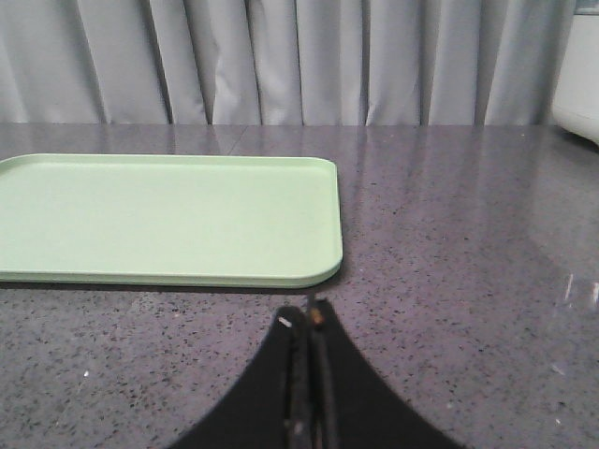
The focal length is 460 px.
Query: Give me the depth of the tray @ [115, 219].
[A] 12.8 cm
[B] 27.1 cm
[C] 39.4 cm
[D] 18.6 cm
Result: [C] 39.4 cm
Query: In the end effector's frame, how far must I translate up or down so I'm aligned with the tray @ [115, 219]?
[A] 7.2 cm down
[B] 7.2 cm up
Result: [A] 7.2 cm down
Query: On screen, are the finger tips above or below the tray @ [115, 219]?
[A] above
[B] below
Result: [B] below
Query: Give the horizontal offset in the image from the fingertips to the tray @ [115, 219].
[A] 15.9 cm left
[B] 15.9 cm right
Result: [A] 15.9 cm left
